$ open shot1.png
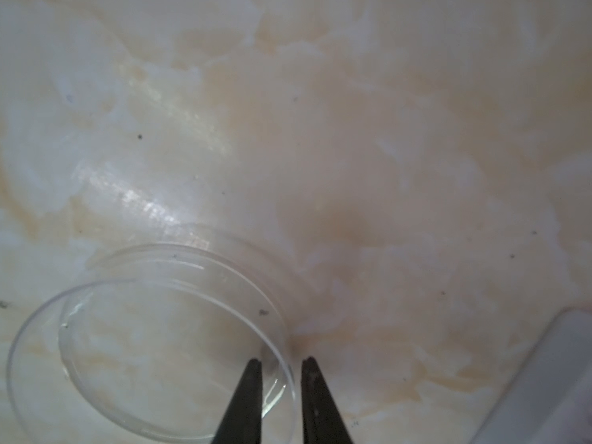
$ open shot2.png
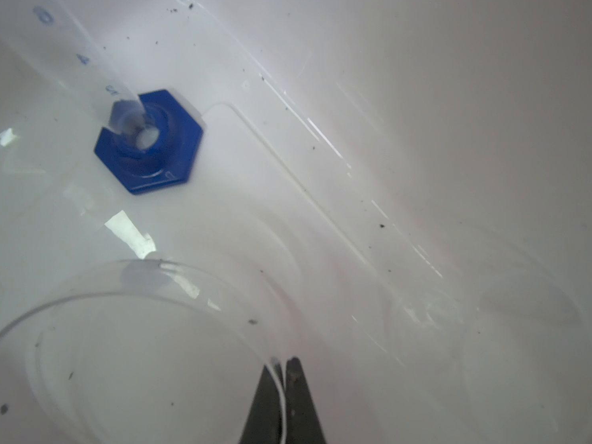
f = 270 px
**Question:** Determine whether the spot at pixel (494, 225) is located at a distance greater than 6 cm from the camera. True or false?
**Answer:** true

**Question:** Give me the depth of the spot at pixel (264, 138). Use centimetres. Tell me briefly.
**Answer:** 12.1 cm or so.

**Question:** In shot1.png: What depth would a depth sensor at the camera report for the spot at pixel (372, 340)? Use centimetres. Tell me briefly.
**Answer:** Looks like 10.1 cm.

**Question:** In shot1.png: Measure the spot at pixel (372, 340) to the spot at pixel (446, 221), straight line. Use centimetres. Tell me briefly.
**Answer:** Looks like 4.8 cm.

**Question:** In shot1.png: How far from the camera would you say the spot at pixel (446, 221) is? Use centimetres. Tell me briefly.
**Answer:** About 8.8 cm.

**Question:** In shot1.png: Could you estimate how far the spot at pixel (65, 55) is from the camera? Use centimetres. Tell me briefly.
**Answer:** I'd estimate 6.7 cm.

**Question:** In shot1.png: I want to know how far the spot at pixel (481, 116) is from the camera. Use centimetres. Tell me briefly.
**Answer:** That's 7.8 cm.

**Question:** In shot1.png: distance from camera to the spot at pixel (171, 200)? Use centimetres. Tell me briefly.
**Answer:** Looks like 8.0 cm.

